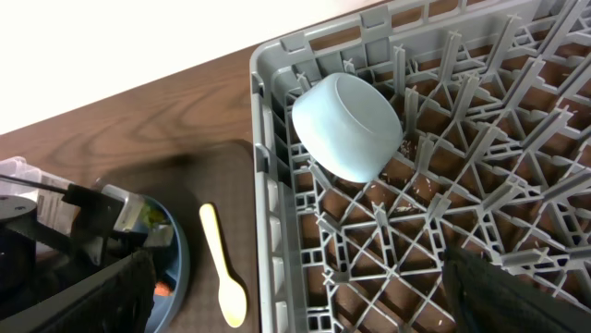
Q: Depth to the spot at (208, 240), please. [centimeters]
A: Approx. 39.1 centimetres
Q: Where along the depth axis is the spot at (542, 303), counting from the camera (centimeters)?
A: Approx. 6.2 centimetres
Q: What distance is the spot at (476, 53) from the camera at (centimeters)?
A: Approx. 36.5 centimetres
Q: In this picture, how far from the camera is the spot at (258, 311) (centimeters)?
A: Approx. 34.3 centimetres
Q: I'm trying to figure out if the spot at (343, 36) or the spot at (488, 154) is closer to the camera. Which?
A: The spot at (488, 154)
Q: please estimate depth for the spot at (252, 155)
[centimeters]
A: Approx. 42.3 centimetres
